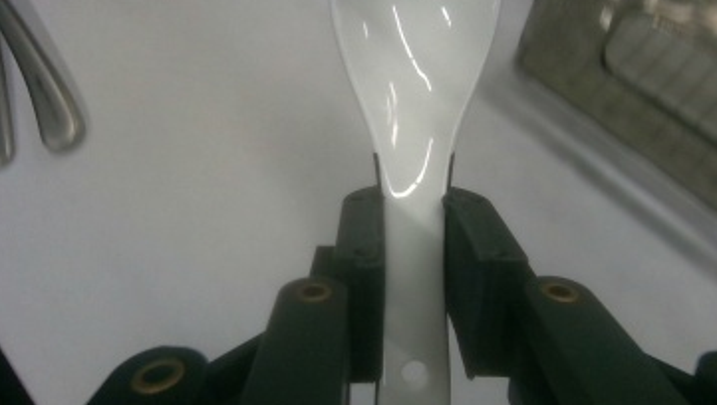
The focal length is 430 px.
**Question:** How far is the metal handles at pixel (50, 88) from me, looking through this camera? I need it in inches. Number only.
**Answer:** 8.3

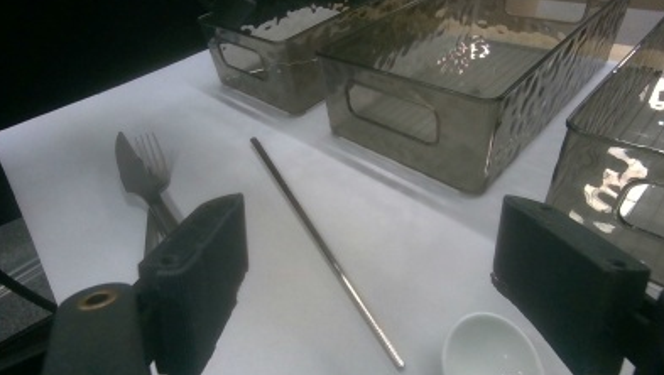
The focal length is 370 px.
**Question:** How far is the white spoon at pixel (487, 357) from me, looking through this camera? I need it in inches. Number only.
**Answer:** 6.5

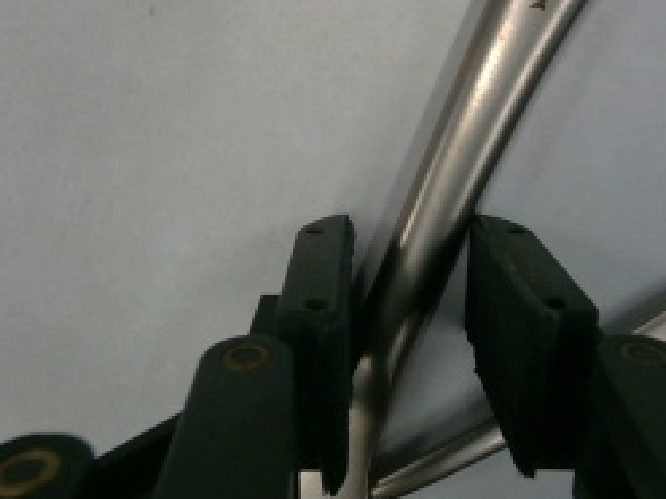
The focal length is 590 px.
**Question:** How far is the surface at (20, 489) from me, looking through this camera? I need it in inches. Number only.
**Answer:** 2.0

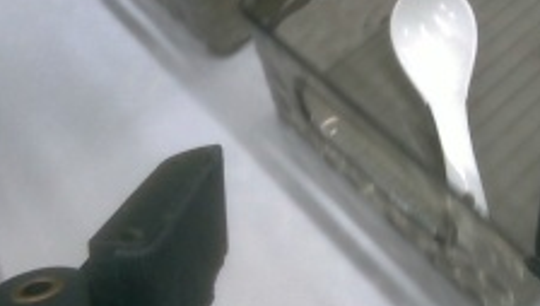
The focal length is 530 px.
**Question:** How far is the surface at (51, 121) from me, looking through this camera? I need it in inches. Number only.
**Answer:** 11.6

